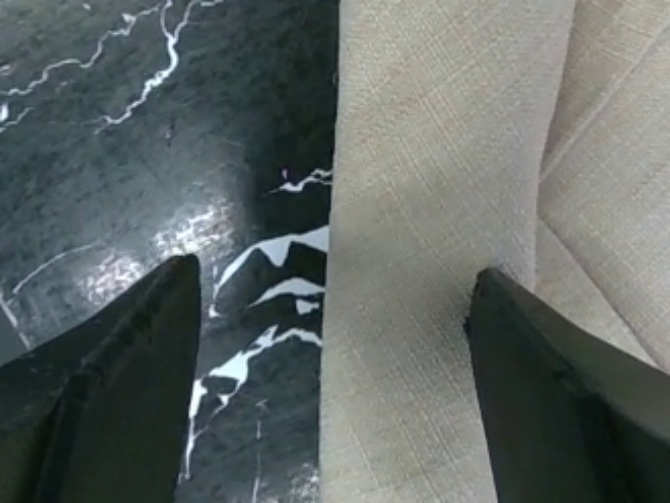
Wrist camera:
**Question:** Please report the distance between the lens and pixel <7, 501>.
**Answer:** The distance from the camera to pixel <7, 501> is 2.7 inches.

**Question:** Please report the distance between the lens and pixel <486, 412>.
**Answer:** The distance from the camera to pixel <486, 412> is 5.3 inches.

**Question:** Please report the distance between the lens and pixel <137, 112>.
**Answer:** The distance from the camera to pixel <137, 112> is 7.0 inches.

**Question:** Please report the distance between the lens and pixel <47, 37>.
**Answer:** The distance from the camera to pixel <47, 37> is 6.8 inches.

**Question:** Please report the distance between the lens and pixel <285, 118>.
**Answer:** The distance from the camera to pixel <285, 118> is 6.9 inches.

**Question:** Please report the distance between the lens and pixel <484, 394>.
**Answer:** The distance from the camera to pixel <484, 394> is 5.4 inches.

